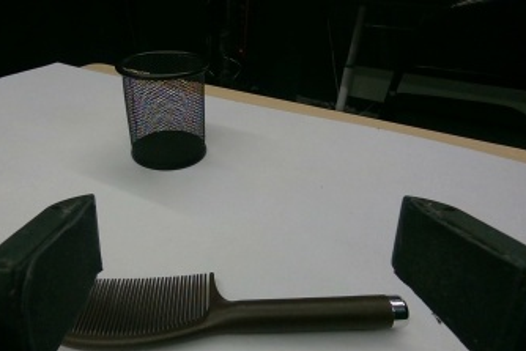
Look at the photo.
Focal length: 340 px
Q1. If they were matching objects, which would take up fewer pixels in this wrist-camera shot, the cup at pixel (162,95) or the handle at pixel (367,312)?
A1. the cup

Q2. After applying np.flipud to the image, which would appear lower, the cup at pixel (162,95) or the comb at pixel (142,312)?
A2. the cup

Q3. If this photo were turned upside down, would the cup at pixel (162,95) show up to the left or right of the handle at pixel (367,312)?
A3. right

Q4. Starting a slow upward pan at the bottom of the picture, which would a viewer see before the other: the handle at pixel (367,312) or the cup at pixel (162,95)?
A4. the handle

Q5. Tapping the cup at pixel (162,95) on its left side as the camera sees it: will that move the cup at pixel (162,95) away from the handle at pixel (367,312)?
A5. no

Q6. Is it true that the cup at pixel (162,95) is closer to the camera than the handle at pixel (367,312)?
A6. no

